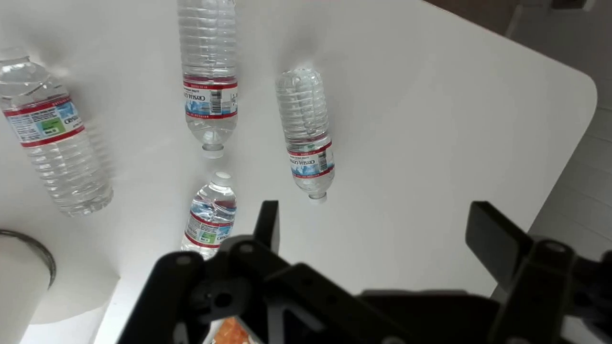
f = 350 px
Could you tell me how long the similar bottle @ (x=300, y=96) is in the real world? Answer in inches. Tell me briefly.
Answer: That's around 8.0 inches.
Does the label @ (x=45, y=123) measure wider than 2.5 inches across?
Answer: No
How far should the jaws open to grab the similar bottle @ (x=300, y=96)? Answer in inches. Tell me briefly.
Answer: The similar bottle @ (x=300, y=96): about 2.3 inches.
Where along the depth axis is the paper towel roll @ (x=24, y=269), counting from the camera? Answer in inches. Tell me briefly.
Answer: 18.0 inches.
